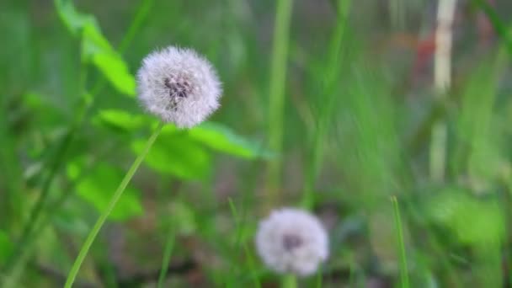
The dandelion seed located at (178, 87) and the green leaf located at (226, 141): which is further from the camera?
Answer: The green leaf
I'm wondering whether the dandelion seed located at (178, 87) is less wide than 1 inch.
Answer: No
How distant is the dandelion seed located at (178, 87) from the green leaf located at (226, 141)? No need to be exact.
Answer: 11 centimetres
